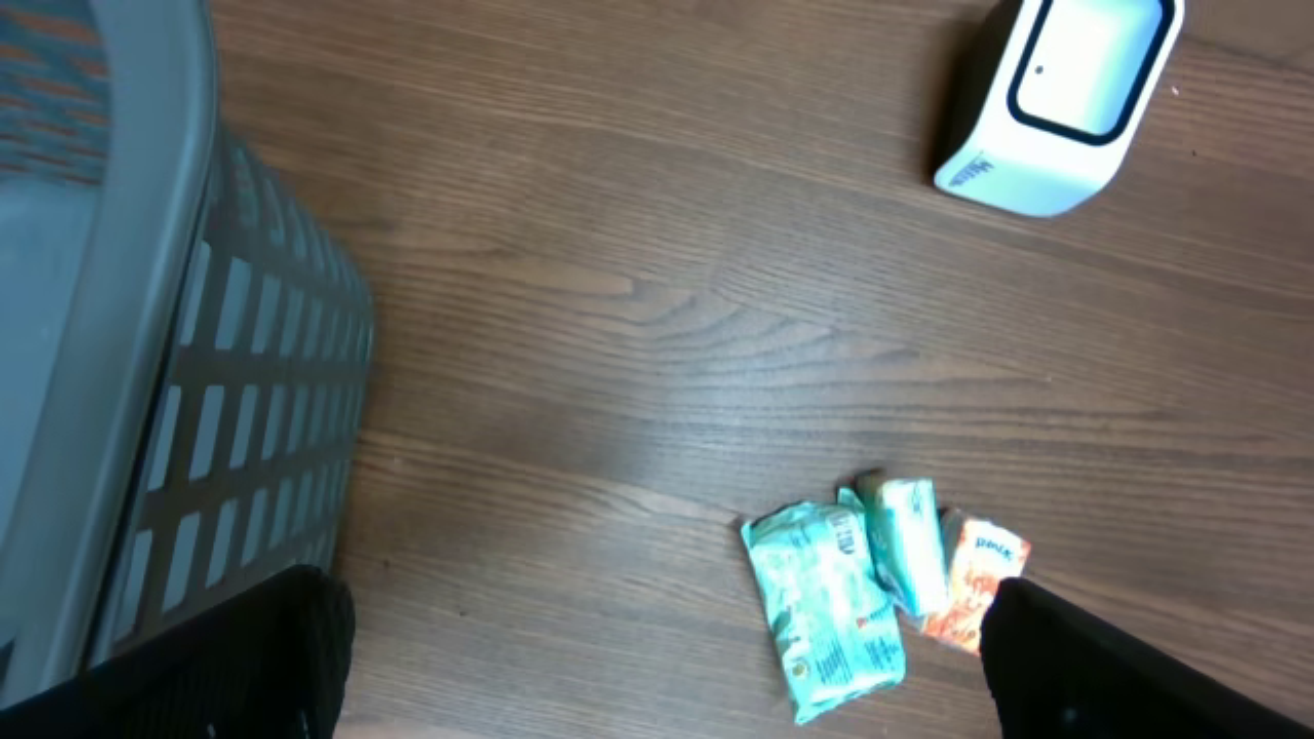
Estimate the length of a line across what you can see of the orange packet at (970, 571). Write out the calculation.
Real size ≈ 7.7 cm
Endpoints: (943, 641), (991, 521)
Apparent size = sqrt((991 - 943)^2 + (641 - 521)^2) = 129 px
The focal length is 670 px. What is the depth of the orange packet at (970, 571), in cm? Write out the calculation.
Depth = focal length * real size / apparent size = 670 * 7.7 / 129 = 40.0 cm
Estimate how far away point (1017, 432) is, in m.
0.431
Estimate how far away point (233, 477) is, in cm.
20.2
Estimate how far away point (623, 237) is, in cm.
40.9
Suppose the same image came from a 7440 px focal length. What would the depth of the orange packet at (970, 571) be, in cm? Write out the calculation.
Depth = focal length * real size / apparent size = 7440 * 7.7 / 129 = 444.1 cm
